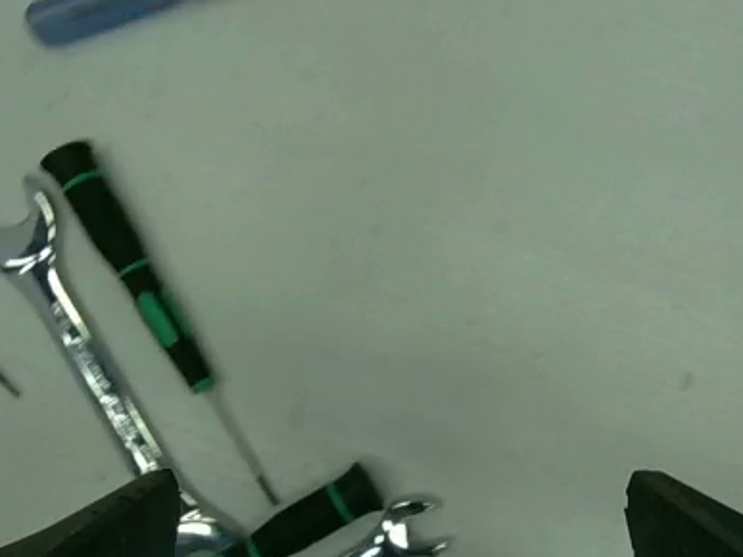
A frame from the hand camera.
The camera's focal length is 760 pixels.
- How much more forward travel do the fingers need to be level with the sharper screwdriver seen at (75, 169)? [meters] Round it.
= 0.15
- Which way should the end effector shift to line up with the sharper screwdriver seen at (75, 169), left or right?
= left
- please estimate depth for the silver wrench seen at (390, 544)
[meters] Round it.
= 0.28
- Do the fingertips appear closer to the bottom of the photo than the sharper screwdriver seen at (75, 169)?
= yes
